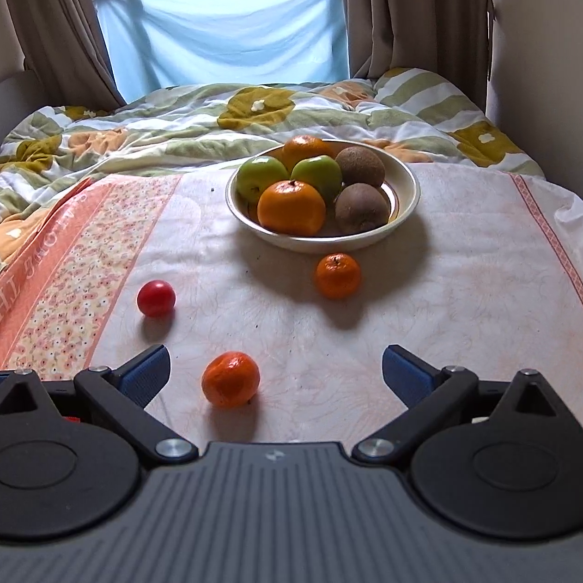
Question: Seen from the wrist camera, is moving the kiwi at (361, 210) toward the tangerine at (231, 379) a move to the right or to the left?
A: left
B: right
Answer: A

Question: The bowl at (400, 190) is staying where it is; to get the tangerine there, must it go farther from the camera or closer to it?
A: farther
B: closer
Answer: A

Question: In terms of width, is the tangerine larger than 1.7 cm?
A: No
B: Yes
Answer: B

